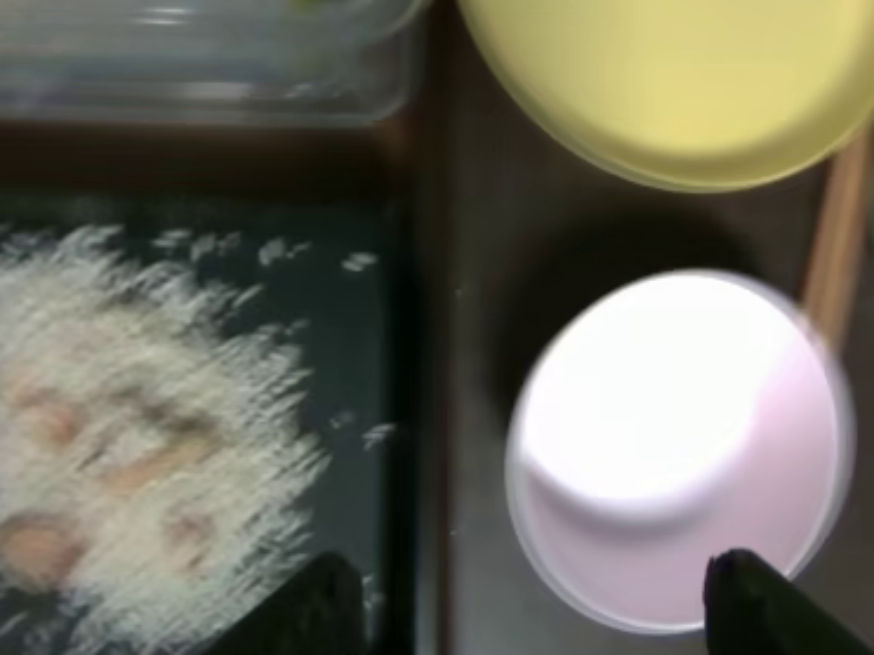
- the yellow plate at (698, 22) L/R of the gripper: right
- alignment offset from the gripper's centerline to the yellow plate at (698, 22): 7 centimeters to the right / 5 centimeters up
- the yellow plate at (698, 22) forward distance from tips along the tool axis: 24 centimeters
